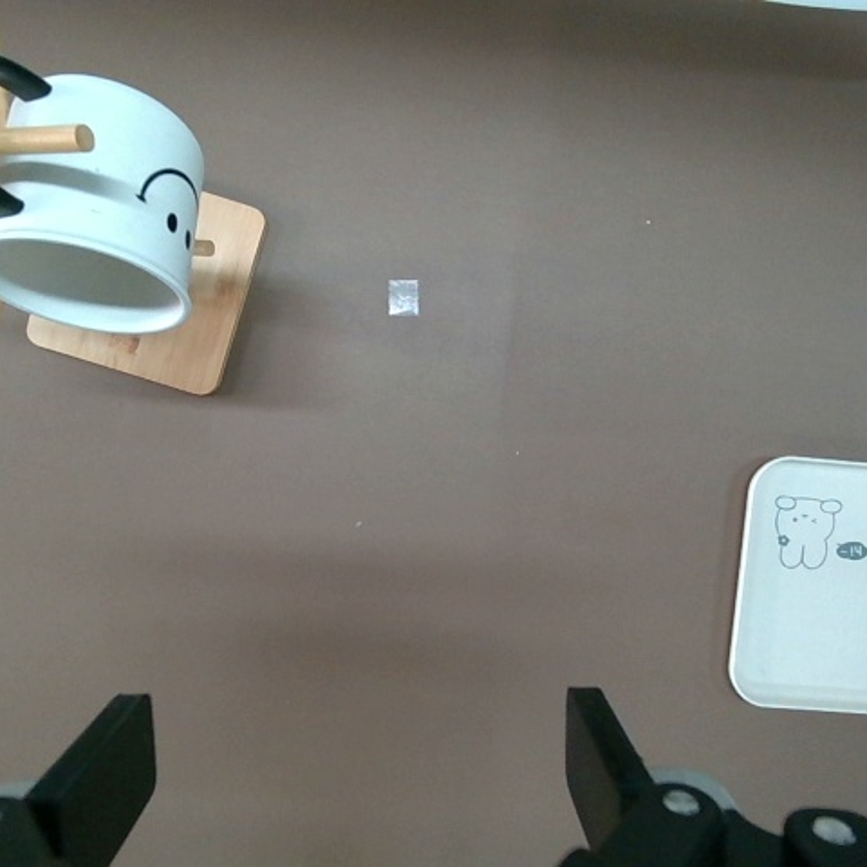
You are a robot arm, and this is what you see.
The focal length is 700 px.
**Tell me whether the jaws would still fall short of the white smiley metal cup once pushed 7 cm along their axis.**
yep

**In the eye-in-hand camera, how far vertically is the white smiley metal cup from the gripper's approach line?**
up: 13 cm

**left shift needed to align gripper with the white smiley metal cup?**
yep

